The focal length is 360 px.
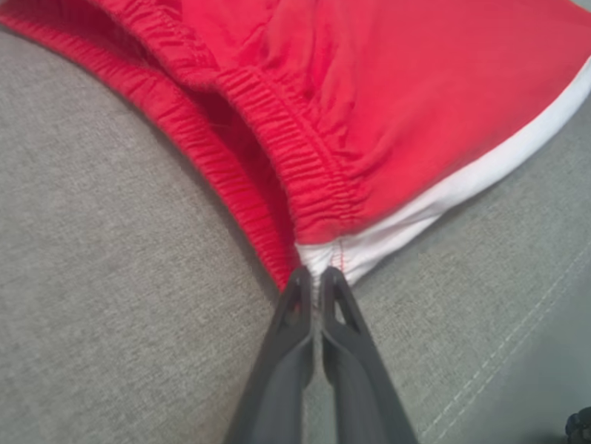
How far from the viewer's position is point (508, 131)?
0.165 m

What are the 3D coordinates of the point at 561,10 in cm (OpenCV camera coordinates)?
(17.9, -14.4, 23.6)

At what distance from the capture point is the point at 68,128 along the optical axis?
0.135m

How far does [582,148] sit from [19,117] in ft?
0.923

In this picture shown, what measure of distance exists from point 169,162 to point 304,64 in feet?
0.211

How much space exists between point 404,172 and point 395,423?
9.4 centimetres

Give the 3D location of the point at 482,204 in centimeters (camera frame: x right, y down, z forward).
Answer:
(8.8, -0.8, 16.5)

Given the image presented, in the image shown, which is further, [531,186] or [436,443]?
[531,186]

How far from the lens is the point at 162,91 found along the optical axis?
141 millimetres

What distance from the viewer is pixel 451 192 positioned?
141 millimetres

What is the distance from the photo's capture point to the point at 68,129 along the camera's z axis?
0.135m

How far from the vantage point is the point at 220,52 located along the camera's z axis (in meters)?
0.150

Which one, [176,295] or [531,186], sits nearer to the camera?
[176,295]

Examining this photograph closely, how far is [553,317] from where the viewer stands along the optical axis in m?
0.155

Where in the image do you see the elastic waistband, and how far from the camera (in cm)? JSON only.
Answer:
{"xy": [323, 265], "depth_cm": 10.4}

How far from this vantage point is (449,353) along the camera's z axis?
12.8 cm

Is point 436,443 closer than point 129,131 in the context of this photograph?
Yes

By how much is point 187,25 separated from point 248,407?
149mm
